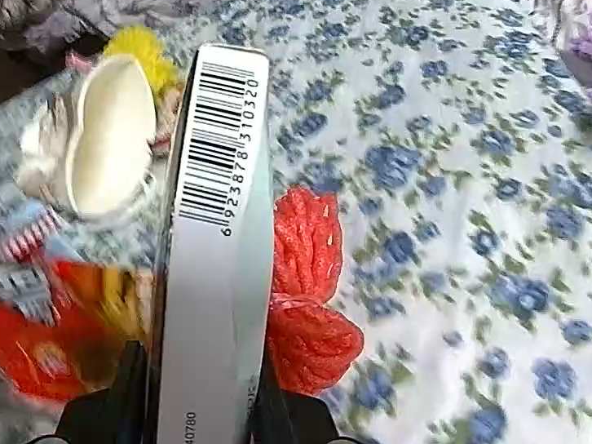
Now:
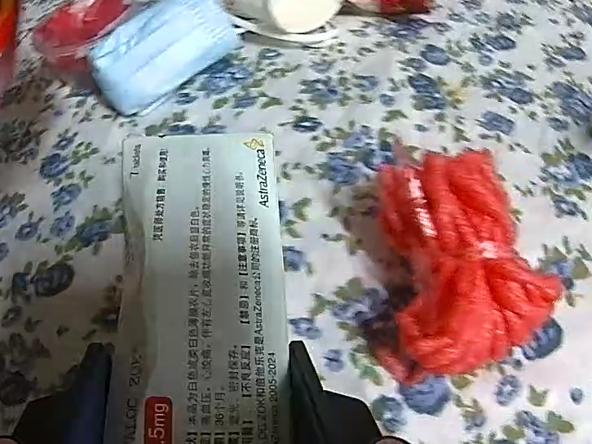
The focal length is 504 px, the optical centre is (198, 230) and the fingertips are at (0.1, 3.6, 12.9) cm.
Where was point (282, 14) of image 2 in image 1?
[91, 207]
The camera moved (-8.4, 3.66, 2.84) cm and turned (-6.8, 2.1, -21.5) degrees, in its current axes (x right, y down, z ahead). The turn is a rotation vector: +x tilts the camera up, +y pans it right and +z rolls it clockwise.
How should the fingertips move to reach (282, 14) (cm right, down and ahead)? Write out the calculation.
Same point in image 1: (91, 207)
Lens distortion: significant, but it mostly cancels in the depth
Corrected for the turn = (91, 207) rotated by (6.8, -2.1, 21.5) degrees = (98, 105)
Disparity in x = 98 − 282 = -184 px
Pixels from centre = 98 − 198 = -100 px
Depth = (focal length × move right − pixels from centre × move ahead) / disparity = (504 × (-8.4) − (-100) × 2.84) / (-184) = (-4233.6 − (-284)) / (-184) = -3949.6 / (-184) = 21.5 cm
Right of the camera ≈ 3.9 cm
Down from the camera ≈ -10.0 cm
Offset = (right, down, depth) − fingertips = (3.9, -10.0, 21.5) − (0.1, 3.6, 12.9) = (3.8, -13.6, 8.6) cm
If I closed now, would that point be between the fingertips? no
